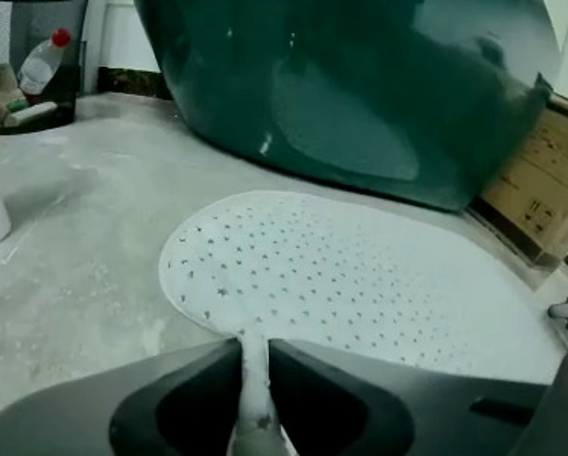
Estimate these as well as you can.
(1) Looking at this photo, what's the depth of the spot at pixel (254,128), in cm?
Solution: Roughly 33.5 cm.
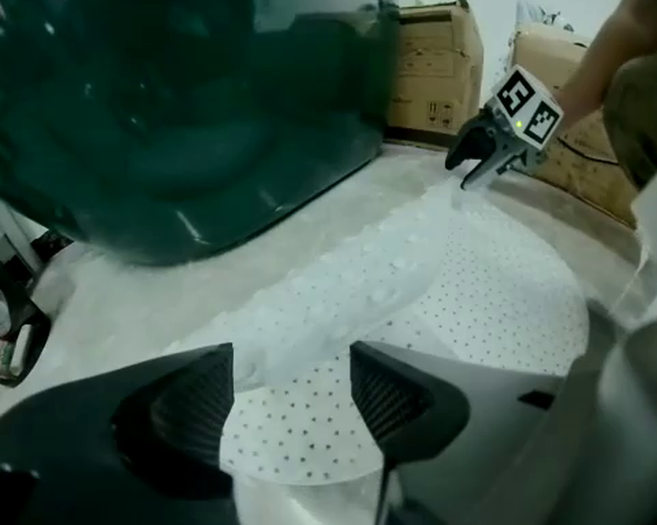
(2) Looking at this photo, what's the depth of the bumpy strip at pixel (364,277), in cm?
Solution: Roughly 27.8 cm.
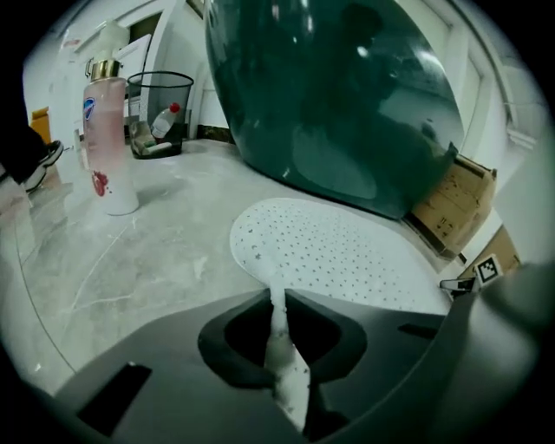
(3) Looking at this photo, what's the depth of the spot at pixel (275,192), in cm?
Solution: Roughly 30.9 cm.
